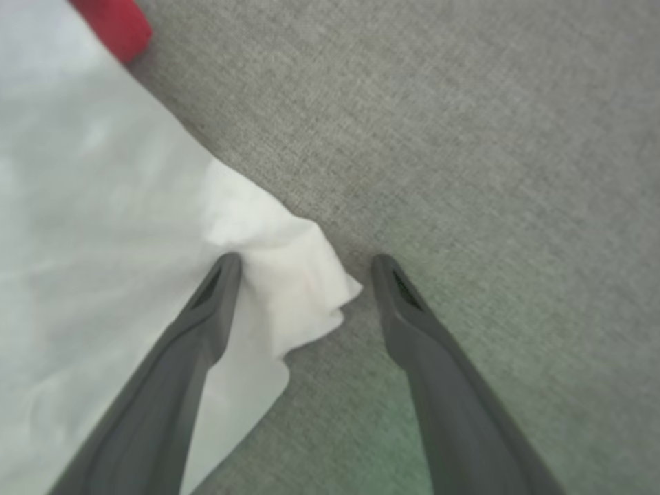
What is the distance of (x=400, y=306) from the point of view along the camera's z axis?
0.275 feet

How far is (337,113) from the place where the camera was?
9.0 cm

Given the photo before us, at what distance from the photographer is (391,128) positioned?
0.092m

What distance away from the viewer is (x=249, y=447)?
0.093m

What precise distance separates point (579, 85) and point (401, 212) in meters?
0.068

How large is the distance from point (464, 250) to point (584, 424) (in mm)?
67

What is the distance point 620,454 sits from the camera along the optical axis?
108mm

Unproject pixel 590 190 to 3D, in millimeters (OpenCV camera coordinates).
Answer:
(77, -17, 103)

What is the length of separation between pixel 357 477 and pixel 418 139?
96 mm

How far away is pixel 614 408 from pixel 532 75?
4.11 inches

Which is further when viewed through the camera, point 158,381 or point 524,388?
point 524,388

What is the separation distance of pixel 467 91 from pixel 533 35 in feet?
0.094

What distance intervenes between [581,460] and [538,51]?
0.125 m

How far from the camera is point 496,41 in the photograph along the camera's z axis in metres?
0.098

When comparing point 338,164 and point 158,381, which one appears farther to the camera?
point 338,164

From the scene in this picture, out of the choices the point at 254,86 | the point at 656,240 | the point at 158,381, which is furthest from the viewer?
the point at 656,240

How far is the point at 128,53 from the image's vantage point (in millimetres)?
83

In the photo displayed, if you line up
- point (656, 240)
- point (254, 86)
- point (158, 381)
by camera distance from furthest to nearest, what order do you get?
point (656, 240) → point (254, 86) → point (158, 381)

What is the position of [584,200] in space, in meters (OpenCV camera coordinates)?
(0.075, -0.014, 0.103)

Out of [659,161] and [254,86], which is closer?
[254,86]

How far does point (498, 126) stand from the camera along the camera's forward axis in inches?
3.85

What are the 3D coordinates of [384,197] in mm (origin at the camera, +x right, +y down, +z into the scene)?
(15, -14, 92)

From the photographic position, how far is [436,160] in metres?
0.095
